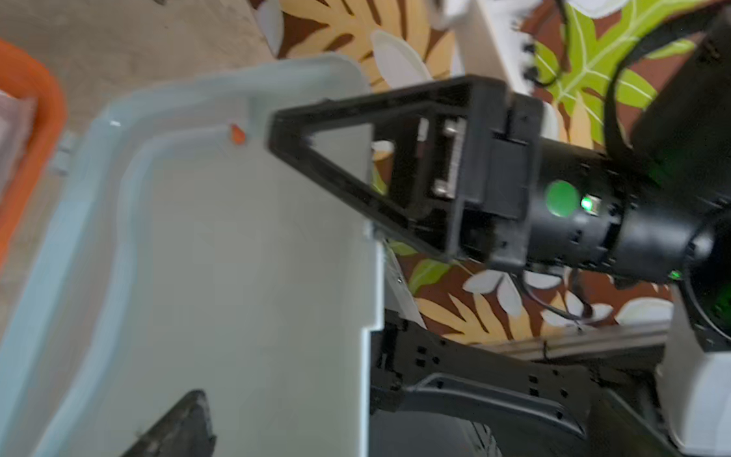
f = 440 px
The spot at 198,386 or the spot at 687,356: which one is nearer the camera?
Answer:
the spot at 198,386
The spot at 521,294 is how far from the spot at 411,368? A rough figure will do.
Answer:
348 mm
Which sits in front relative to the camera, the spot at 411,368 or the spot at 174,398?
Answer:
the spot at 174,398
How far is the spot at 521,294 from me, looking through this camera? A rough figure will do.
Answer:
670 mm
closer to camera: the spot at 193,43 or the spot at 656,306?
Answer:
the spot at 193,43
dist the spot at 198,386 to the spot at 193,43? A rough figure will do.
Answer:
399 mm
